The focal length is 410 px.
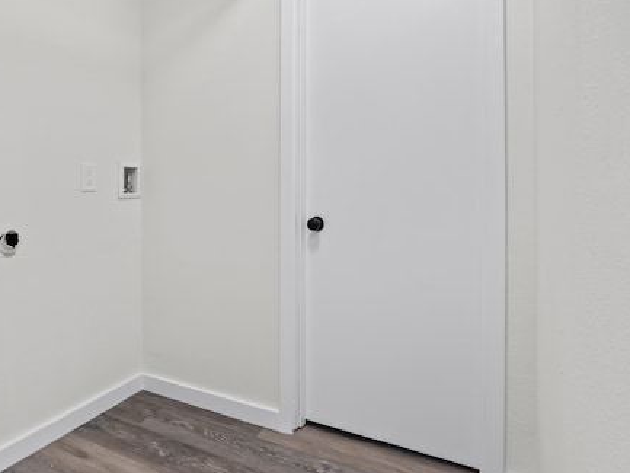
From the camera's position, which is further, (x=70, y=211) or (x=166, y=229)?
(x=166, y=229)

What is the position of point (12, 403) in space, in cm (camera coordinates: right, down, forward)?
(-119, 65, 152)

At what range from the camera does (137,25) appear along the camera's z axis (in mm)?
1992

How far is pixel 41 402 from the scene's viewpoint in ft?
5.36

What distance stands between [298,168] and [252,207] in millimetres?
285

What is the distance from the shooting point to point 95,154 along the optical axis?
5.94 ft

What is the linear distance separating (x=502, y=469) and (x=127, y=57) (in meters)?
2.35

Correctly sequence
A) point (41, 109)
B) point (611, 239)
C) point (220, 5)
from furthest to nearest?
point (220, 5), point (41, 109), point (611, 239)

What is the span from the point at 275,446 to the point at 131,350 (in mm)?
900

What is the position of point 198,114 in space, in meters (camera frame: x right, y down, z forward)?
(-0.57, -0.60, 1.92)

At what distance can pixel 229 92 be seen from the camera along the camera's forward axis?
1.86 metres

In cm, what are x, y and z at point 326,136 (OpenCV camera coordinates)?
(4, -43, 176)

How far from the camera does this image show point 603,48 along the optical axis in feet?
1.99

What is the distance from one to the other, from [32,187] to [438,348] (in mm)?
1728

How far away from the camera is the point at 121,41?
1906 millimetres

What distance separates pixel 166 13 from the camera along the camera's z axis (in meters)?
1.96

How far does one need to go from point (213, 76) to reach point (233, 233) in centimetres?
76

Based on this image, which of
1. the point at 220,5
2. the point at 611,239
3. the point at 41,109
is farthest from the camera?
the point at 220,5

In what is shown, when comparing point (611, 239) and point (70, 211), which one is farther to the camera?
point (70, 211)

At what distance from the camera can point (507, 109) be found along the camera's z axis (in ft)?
4.85

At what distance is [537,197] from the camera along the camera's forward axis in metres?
1.41

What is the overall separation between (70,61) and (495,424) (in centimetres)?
220

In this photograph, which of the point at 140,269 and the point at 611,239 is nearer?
the point at 611,239
